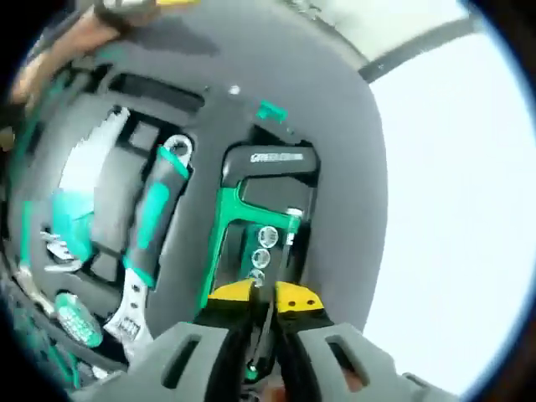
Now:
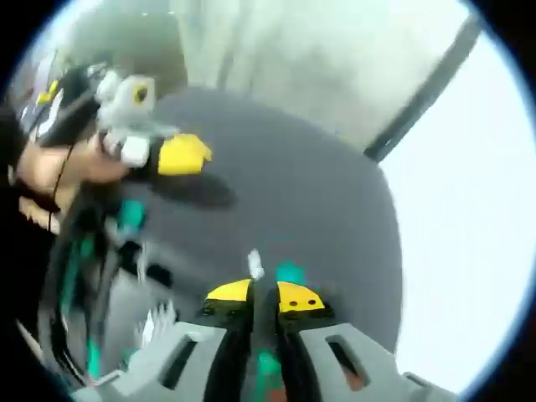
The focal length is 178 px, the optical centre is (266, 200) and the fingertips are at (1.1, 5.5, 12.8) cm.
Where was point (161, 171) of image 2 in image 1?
[157, 3]
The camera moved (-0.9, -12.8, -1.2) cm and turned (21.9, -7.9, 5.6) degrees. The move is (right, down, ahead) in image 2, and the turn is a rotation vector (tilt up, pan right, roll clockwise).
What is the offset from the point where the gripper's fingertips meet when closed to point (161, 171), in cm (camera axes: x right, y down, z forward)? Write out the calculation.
Same point in image 1: (157, 3)
Lens distortion: too large to triangulate
Depth ≈ 16.4 cm
Right of the camera ≈ -11.2 cm
Down from the camera ≈ -3.2 cm
From the fingertips = (right, down, depth) − fingertips = (-11.2, -3.2, 16.4) − (1.1, 5.5, 12.8) = (-12.3, -8.7, 3.6) cm
If I closed now, would that point be between the fingertips? no
